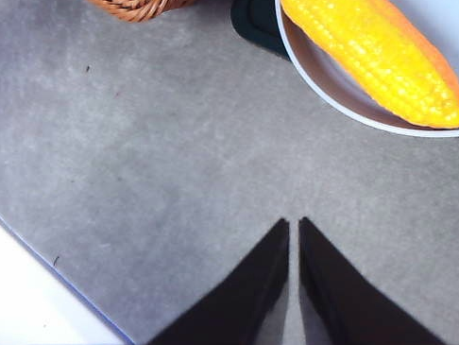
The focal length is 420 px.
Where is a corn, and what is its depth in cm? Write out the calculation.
Position in the image: (342, 11)
Edge pixels: (347, 71), (403, 15)
Size in pixels = sqrt((403 - 347)^2 + (71 - 15)^2) = 79 px
True size ≈ 4.3 cm
Depth = focal length * true size / size in pixels = 420 * 4.3 / 79 = 22.9 cm
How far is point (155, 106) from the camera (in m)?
0.33
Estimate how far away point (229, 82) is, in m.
0.31
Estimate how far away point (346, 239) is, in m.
0.26
